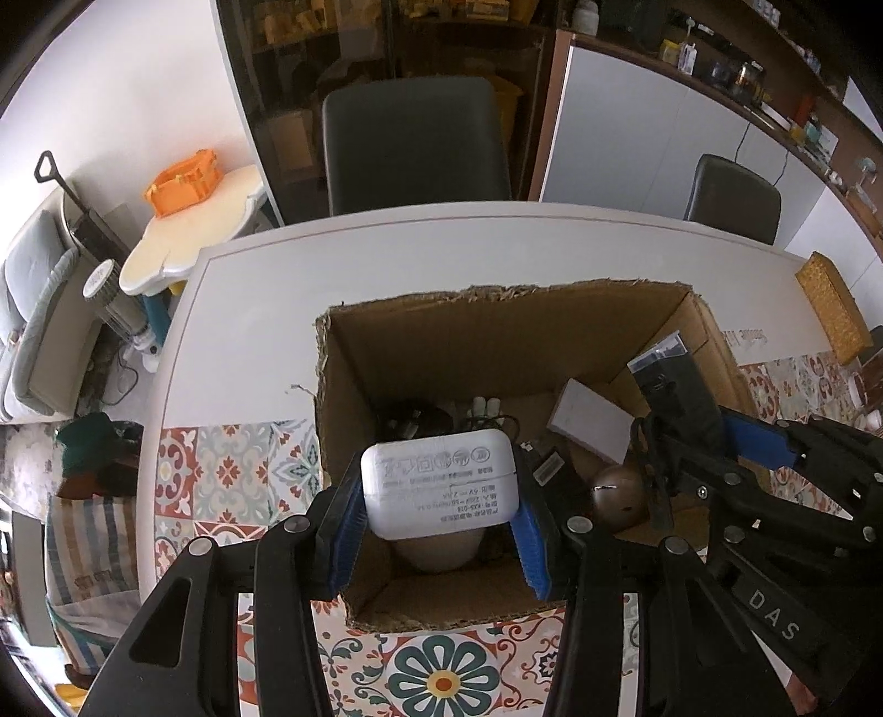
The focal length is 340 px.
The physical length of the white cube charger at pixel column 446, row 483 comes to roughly 4.2 cm.
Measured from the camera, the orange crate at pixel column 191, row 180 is 81.9 cm away.
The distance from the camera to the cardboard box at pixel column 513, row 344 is 21.1 cm.
